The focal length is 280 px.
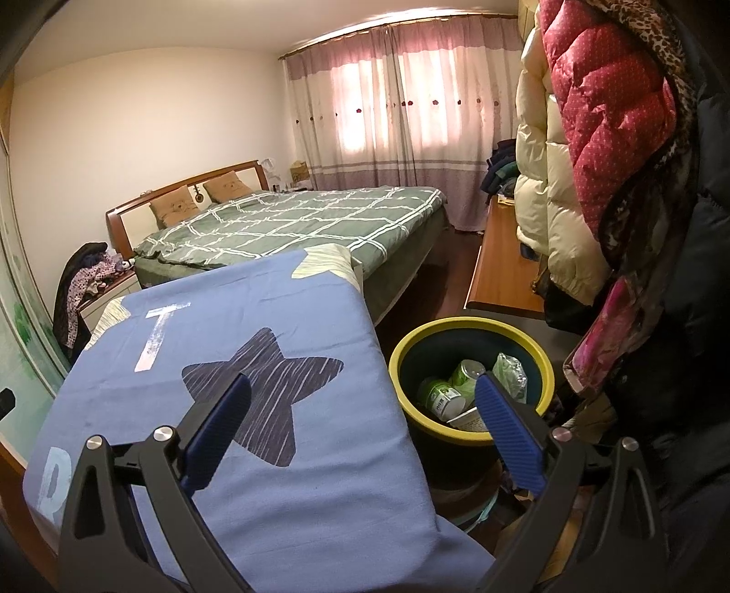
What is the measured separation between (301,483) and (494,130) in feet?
10.219

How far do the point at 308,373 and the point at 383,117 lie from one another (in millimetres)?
3203

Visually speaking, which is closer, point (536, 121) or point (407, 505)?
point (407, 505)

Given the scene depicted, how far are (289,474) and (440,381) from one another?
11.90 inches

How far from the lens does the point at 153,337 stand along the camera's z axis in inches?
15.72

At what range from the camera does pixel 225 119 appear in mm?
2400

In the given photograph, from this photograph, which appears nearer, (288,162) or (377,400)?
(377,400)

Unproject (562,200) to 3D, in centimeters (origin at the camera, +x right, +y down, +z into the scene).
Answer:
(27.6, -13.5, 29.6)

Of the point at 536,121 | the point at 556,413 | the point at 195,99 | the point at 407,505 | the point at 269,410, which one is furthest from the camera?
the point at 195,99

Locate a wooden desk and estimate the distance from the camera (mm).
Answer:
(502, 278), 798 mm

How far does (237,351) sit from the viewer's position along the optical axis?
1.154 feet

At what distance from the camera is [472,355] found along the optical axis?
0.448 meters

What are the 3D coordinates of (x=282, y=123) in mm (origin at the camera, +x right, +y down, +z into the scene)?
(-1068, -2361, 3141)

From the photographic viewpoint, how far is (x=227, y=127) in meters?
2.461

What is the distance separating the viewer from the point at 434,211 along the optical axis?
1.898m

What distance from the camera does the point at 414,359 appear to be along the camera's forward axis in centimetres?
42.9

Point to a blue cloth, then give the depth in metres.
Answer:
[273, 438], 0.236 metres

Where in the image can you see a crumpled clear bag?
[510,376]

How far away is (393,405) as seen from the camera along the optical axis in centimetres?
26.4

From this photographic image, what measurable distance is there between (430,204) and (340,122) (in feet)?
6.517
